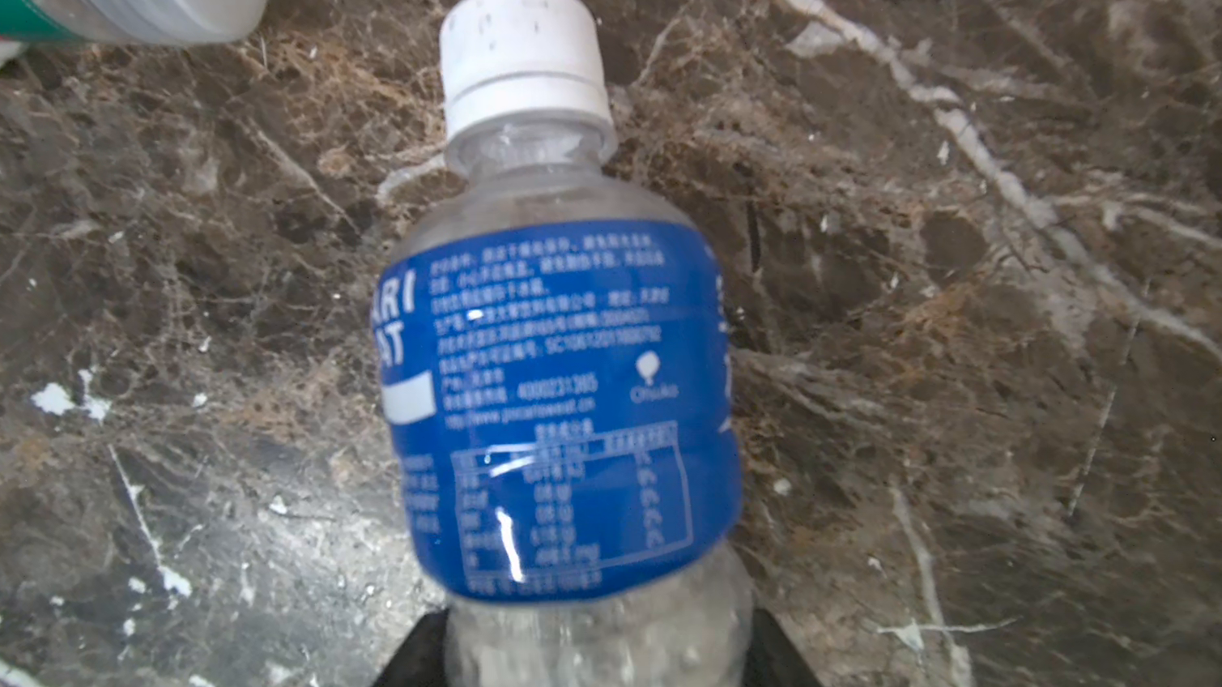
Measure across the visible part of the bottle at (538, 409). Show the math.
True span ≈ 5.0 cm
Edges: (390, 424), (730, 391)
Span in pixels = √((730 − 390)² + (424 − 391)²) = 342 px
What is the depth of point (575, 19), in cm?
9.5
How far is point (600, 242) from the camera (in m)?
0.074
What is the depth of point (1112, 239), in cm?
13.4
